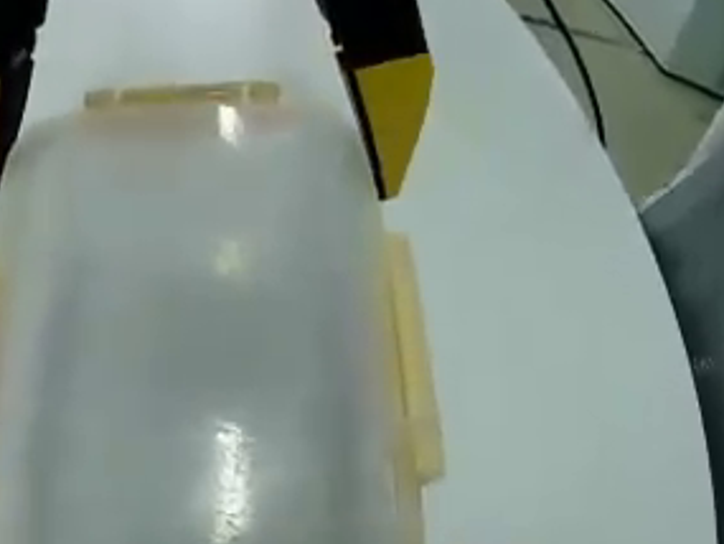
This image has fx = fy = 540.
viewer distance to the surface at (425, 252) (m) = 0.231
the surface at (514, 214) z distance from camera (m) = 0.255
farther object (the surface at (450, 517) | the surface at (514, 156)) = surface at (514, 156)
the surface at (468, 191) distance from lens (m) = 0.256
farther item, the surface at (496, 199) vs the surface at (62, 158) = surface at (496, 199)
